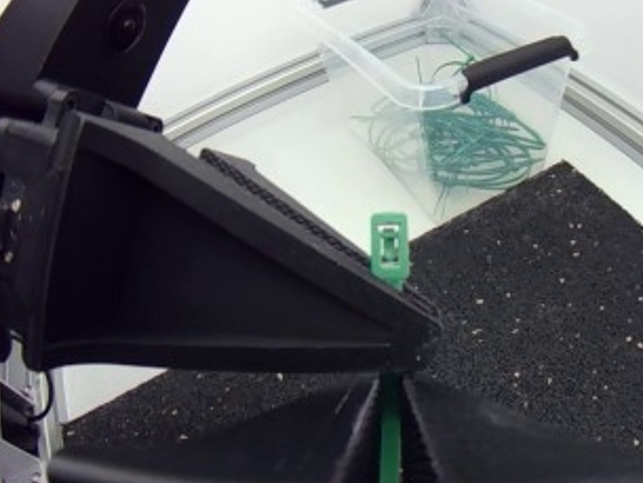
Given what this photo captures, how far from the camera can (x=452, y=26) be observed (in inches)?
21.42

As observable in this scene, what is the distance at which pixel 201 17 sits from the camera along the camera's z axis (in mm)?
594

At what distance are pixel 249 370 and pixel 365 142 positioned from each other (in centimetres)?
48.5

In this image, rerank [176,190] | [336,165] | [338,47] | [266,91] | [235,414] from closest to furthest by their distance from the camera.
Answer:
[176,190]
[235,414]
[338,47]
[336,165]
[266,91]

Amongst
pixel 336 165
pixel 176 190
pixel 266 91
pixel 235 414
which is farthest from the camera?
pixel 266 91

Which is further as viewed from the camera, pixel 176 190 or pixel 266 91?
pixel 266 91

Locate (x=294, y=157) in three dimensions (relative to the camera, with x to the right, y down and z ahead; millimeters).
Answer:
(-35, -104, 589)

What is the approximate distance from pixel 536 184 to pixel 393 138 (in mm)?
153

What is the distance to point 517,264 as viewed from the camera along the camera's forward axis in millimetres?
395

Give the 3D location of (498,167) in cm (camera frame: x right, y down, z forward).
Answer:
(17.4, -7.5, 44.9)

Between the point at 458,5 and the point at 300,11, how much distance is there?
0.186 meters

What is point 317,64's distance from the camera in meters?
0.671

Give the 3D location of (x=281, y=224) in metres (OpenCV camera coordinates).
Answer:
(-0.008, -0.003, 0.097)

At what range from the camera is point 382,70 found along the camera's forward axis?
0.341 metres

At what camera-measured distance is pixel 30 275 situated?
0.090 m

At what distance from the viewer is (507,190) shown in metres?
0.453

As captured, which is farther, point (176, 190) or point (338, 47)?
point (338, 47)

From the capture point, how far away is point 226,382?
0.393 m

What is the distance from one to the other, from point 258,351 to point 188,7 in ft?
2.000

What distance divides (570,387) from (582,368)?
20 mm

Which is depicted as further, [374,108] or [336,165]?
[336,165]

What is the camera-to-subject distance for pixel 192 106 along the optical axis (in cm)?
67.0

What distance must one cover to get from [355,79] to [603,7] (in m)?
0.300
